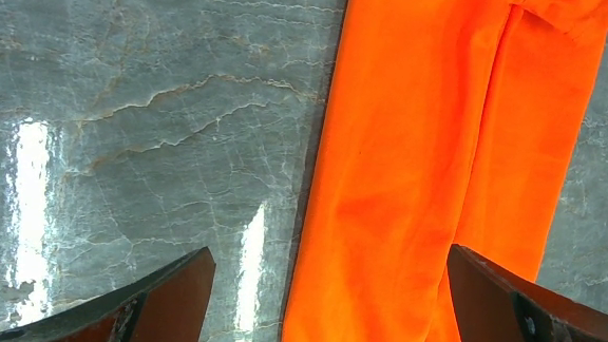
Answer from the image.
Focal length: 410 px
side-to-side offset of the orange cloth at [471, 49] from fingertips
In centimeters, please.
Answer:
Right 8.4 centimeters
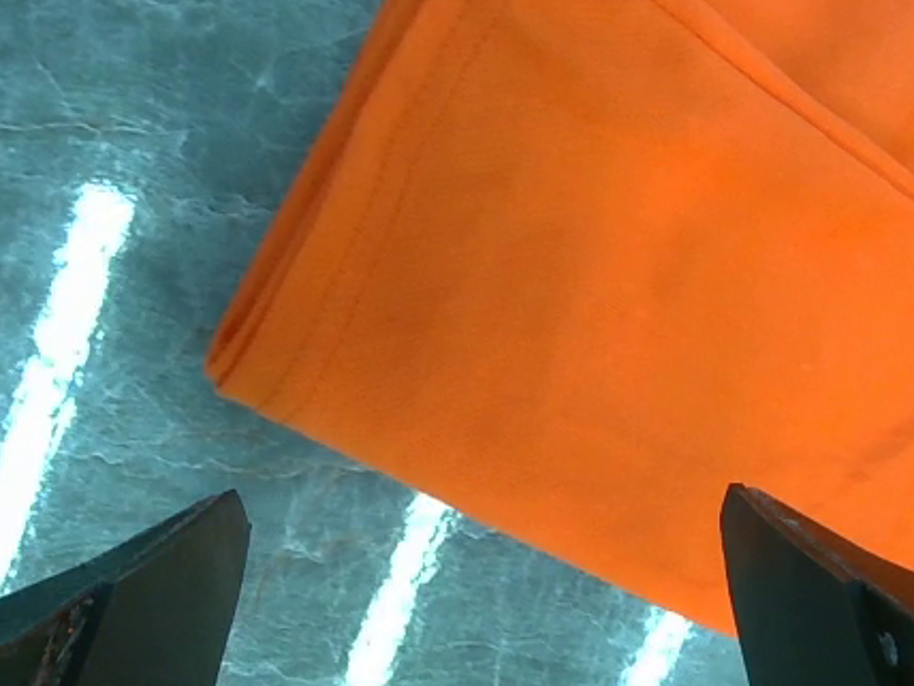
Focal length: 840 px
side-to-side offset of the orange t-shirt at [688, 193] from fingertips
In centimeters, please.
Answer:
Right 5.1 centimeters
